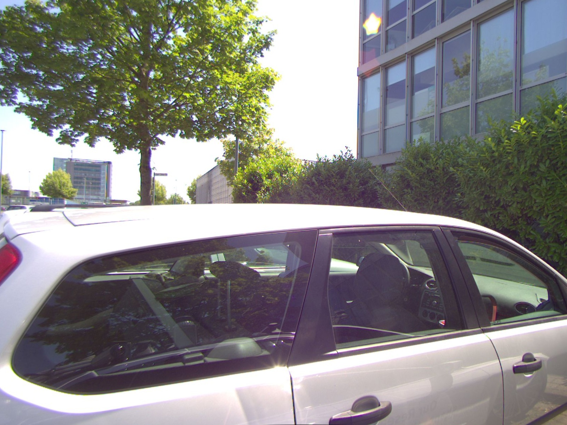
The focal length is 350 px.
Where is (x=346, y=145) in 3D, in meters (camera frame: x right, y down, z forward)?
(1.98, -2.03, 10.80)

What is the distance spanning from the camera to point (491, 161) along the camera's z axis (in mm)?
5139

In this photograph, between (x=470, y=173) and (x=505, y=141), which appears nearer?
(x=505, y=141)

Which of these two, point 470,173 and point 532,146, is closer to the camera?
point 532,146

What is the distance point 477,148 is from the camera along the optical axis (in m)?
5.58

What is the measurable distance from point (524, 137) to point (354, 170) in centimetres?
460

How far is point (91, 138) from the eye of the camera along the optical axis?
10685mm

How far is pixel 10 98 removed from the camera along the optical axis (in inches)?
360

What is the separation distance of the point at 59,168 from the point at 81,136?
79.5 meters

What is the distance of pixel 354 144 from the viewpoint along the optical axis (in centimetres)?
1383

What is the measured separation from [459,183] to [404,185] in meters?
1.82

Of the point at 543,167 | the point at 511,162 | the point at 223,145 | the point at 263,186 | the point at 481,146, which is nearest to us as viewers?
the point at 543,167

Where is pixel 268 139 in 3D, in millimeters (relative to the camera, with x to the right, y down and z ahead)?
(-791, -3754, 18858)

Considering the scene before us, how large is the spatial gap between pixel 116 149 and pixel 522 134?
36.8 feet

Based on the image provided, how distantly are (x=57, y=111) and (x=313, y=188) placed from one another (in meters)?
7.10

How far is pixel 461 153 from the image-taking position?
583 centimetres

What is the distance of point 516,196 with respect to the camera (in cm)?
469

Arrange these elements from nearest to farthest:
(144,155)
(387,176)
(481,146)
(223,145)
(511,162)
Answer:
(511,162) < (481,146) < (387,176) < (144,155) < (223,145)

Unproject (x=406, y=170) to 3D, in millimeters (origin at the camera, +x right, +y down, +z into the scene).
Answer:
(2583, -849, 7171)

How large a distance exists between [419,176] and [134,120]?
7030mm

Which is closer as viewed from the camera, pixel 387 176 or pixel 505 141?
pixel 505 141

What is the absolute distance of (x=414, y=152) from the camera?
779 cm

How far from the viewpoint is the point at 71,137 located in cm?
1077
